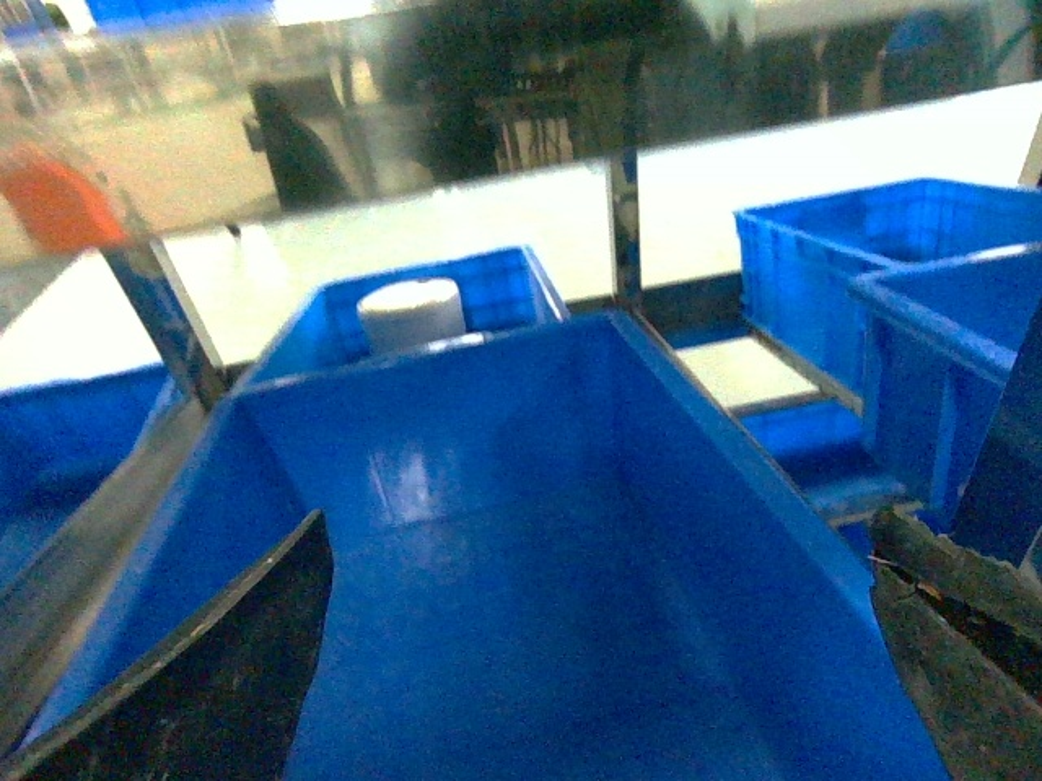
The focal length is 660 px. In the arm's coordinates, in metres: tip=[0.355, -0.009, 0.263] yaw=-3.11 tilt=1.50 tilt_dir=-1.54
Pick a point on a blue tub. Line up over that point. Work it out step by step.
Blue tub: pixel (583, 586)
Where the gripper would land: below the image
Offset right in the image ≈ -0.020 m
Offset up in the image ≈ 0.283 m
Image right, in the arm's axes = (cos(yaw), sin(yaw)) = (cos(-3.11), sin(-3.11)) = (-1.000, -0.032)
Image up, in the arm's axes = (-sin(yaw), cos(yaw)) = (0.032, -1.000)
Move = offset right * image right + offset up * image up = -0.020 * (-1.000, -0.032) + 0.283 * (0.032, -1.000) = (0.029, -0.282) m
Goal = tip + move = (0.355, -0.009) + (0.029, -0.282) = (0.384, -0.291) m
Distance to move = sqrt(0.029^2 + (-0.282)^2) = 0.283 m
Lined up already (within 0.02 m)? 0.283 >= 0.02, so no
